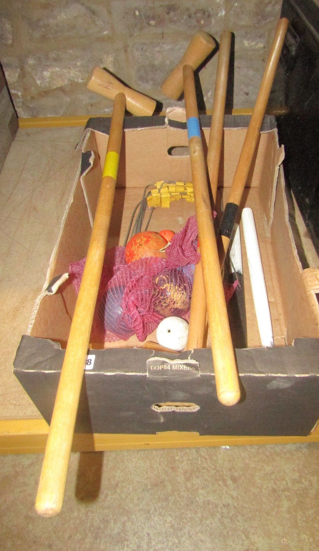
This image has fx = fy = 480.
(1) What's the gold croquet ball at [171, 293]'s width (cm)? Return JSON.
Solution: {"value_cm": 9.6}
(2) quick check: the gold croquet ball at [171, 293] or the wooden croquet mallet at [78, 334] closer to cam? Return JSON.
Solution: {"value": "wooden croquet mallet"}
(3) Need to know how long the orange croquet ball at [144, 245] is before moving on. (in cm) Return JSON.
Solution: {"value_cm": 9.7}
